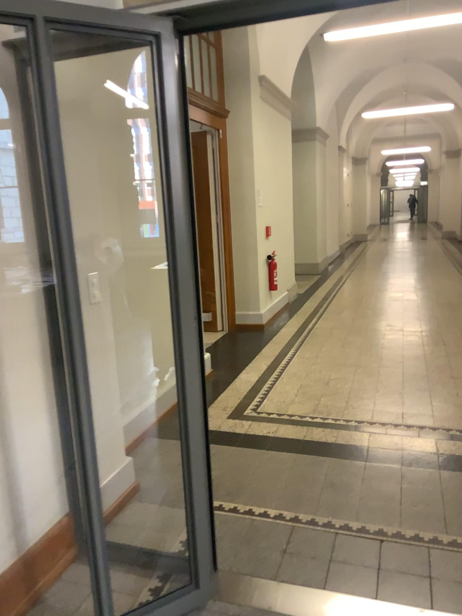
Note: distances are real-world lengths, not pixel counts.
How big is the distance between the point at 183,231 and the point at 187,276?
0.18m

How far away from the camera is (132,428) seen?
1.79 meters

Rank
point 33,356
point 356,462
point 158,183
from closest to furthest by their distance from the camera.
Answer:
1. point 158,183
2. point 33,356
3. point 356,462

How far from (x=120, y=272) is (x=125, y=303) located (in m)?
0.11

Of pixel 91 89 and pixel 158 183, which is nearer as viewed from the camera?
pixel 158 183

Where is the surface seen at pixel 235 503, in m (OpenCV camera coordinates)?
(0.03, 1.04, 2.61)

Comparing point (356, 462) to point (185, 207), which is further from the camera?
point (356, 462)

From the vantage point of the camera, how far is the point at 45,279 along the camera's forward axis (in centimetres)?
156

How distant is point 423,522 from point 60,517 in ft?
5.35

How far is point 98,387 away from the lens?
1663 millimetres

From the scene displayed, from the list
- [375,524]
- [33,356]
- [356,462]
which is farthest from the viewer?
[356,462]

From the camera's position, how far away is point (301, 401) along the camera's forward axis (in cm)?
393

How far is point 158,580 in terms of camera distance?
6.78ft

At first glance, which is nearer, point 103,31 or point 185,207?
point 103,31

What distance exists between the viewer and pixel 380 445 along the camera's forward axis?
10.4 feet

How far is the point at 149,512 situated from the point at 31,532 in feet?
1.40

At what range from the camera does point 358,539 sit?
7.53 ft

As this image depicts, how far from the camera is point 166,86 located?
1.64 m

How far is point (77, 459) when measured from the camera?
167 centimetres

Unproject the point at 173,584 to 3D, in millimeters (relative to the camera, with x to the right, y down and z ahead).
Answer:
(-228, 1141, 2045)

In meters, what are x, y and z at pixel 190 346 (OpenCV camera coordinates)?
(-0.14, 0.16, 1.83)

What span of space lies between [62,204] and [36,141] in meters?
0.19

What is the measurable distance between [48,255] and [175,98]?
0.66m
